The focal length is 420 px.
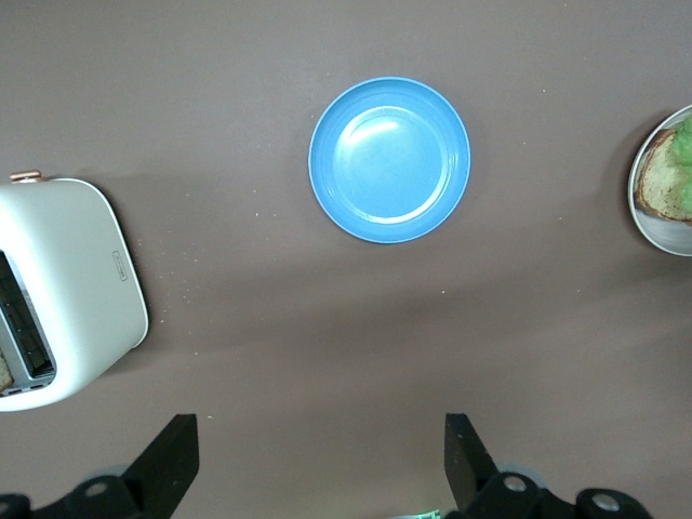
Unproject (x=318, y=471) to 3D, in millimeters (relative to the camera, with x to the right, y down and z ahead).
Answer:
(-47, 314, 631)

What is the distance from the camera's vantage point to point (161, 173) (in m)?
0.524

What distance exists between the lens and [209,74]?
0.500 meters

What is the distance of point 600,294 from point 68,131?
28.70 inches

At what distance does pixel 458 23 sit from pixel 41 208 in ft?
1.640

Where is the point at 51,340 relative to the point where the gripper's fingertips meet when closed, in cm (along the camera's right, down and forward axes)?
(-27.5, 1.0, 23.4)

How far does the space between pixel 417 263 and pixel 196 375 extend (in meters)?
0.347

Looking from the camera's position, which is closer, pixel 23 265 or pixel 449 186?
pixel 23 265

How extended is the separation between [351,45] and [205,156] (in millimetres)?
223

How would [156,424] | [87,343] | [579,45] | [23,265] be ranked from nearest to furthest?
[23,265] → [87,343] → [579,45] → [156,424]

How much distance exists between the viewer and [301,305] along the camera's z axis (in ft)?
1.869

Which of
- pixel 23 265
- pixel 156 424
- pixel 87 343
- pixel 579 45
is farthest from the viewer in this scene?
pixel 156 424

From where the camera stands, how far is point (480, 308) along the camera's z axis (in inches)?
22.86

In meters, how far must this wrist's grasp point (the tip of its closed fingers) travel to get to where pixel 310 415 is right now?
0.473

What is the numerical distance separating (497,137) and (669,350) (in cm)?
40.8

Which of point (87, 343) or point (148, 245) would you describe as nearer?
point (87, 343)

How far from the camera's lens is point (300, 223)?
1.787 feet

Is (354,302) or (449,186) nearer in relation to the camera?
(449,186)

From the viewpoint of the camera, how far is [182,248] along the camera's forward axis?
1.791ft

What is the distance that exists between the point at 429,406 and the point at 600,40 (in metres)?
0.528

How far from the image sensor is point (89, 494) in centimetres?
10.1

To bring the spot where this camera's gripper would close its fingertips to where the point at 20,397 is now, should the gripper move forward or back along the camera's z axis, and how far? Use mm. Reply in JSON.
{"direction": "forward", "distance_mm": 244}

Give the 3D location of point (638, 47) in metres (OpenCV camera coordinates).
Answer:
(0.356, -0.268, 0.512)

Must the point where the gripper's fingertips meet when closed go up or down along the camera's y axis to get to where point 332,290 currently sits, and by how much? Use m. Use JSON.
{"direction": "up", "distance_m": 0.027}

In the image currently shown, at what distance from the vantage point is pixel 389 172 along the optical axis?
526 millimetres

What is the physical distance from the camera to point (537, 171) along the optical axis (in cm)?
54.1

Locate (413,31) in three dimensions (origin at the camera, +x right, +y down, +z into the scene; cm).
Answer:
(7.7, -27.8, 49.8)
